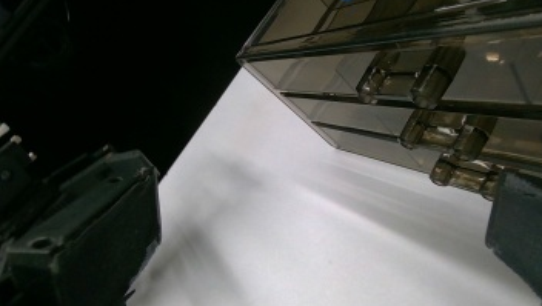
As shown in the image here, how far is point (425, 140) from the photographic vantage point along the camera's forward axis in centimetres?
14.0

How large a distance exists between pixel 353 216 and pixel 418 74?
123mm

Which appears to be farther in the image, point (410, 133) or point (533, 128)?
point (410, 133)

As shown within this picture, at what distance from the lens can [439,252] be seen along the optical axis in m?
0.160

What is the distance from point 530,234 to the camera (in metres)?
0.072

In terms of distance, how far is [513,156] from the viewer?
0.394 ft

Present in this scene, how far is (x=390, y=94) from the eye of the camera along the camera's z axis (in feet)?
0.411

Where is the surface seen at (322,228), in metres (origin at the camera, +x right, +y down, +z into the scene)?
(0.035, 0.052, 0.227)

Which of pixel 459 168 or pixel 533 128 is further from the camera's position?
pixel 459 168

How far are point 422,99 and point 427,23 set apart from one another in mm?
23

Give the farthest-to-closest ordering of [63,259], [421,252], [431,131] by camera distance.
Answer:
[421,252] → [431,131] → [63,259]

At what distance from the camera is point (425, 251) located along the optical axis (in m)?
0.166

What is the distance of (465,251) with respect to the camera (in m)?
0.152

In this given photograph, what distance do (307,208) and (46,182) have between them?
8.71 inches

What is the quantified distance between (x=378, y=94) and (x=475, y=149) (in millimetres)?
41

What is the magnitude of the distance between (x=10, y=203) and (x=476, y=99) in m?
0.308

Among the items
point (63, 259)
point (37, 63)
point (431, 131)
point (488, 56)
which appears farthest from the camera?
point (37, 63)

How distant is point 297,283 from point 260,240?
6.0cm

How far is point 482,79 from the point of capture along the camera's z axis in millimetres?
95

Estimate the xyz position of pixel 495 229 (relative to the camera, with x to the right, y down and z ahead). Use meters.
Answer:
(0.058, 0.020, 0.082)

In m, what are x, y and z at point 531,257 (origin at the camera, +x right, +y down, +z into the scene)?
(0.059, 0.024, 0.072)

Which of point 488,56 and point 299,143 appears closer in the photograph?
point 488,56

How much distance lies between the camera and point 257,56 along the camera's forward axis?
0.604 feet
